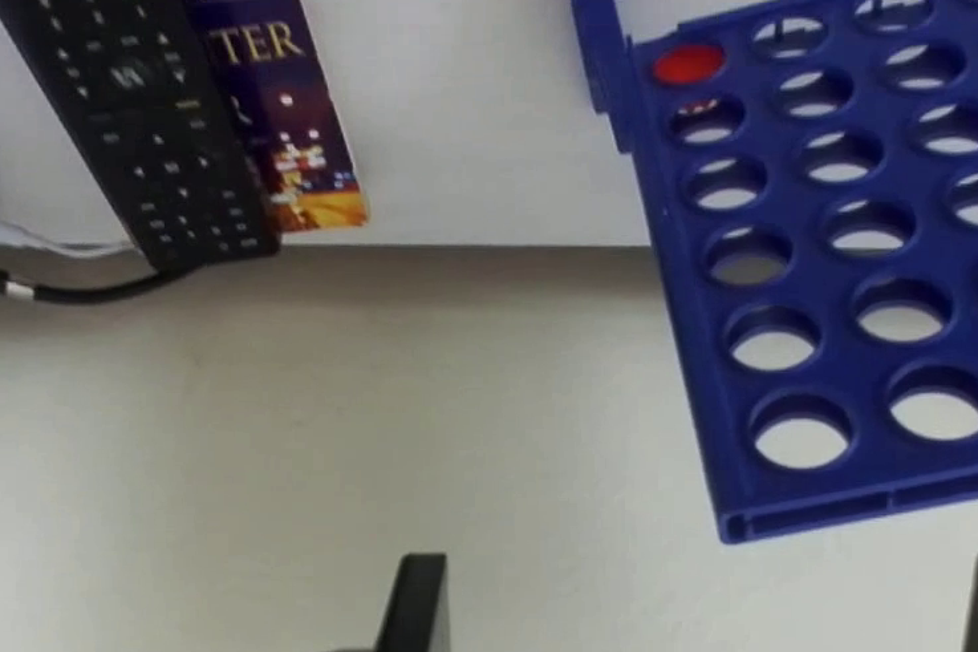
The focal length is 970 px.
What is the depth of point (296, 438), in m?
0.46
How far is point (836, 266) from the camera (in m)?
0.27
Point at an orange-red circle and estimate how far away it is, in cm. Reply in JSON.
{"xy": [689, 64], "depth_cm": 32.7}
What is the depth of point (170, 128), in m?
0.34
